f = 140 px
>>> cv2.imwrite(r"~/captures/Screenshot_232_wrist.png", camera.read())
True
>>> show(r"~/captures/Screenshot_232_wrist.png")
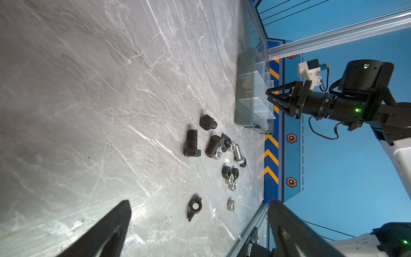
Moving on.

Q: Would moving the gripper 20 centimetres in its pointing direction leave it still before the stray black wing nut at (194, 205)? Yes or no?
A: No
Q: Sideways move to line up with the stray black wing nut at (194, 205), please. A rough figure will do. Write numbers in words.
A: Left one centimetre
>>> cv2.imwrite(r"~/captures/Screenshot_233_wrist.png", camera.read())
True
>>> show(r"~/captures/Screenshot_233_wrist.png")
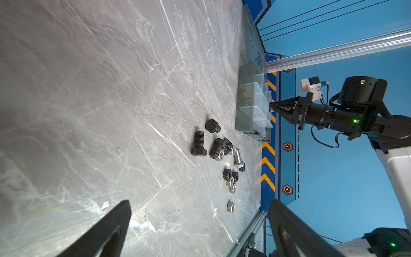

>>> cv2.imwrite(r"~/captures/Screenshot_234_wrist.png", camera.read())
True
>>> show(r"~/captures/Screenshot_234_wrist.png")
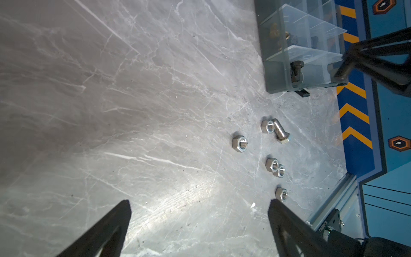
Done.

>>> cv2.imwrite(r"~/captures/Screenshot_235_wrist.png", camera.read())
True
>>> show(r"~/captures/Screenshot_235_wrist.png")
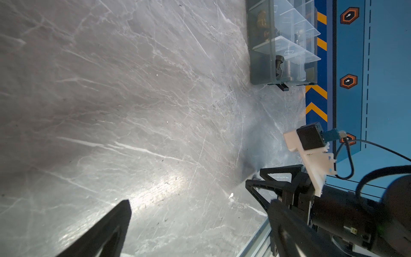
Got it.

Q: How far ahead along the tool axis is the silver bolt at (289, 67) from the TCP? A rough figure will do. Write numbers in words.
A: Thirty-two centimetres
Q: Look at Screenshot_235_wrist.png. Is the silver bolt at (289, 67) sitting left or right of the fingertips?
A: Right
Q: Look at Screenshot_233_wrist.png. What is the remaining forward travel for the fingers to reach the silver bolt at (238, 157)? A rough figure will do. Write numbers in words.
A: Twenty-six centimetres
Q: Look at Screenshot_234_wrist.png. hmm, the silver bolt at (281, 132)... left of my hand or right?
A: Right
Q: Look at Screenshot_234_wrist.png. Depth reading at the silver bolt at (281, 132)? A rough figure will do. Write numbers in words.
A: Twenty-nine centimetres
